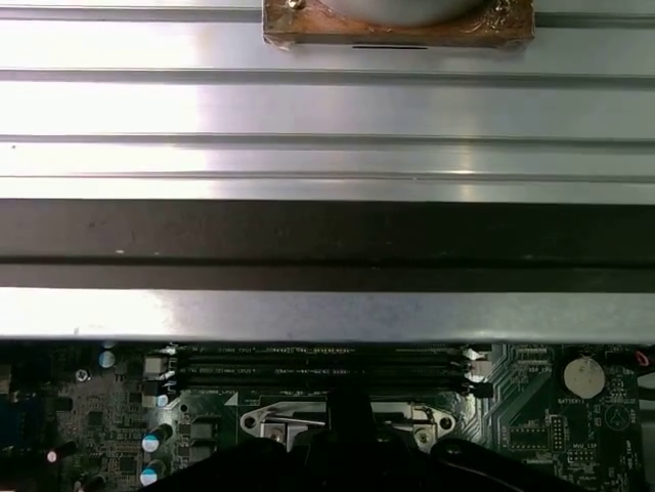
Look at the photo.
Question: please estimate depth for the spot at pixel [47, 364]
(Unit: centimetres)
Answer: It's roughly 19.5 centimetres from the lens.

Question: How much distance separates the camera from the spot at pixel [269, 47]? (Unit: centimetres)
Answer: Roughly 23.9 centimetres.

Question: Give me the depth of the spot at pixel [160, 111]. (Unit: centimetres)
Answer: Approximately 23.7 centimetres.

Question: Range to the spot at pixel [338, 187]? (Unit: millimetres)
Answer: Depth: 237 millimetres.

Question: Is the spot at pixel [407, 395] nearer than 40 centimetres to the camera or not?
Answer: Yes.

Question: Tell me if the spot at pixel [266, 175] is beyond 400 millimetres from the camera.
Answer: No.

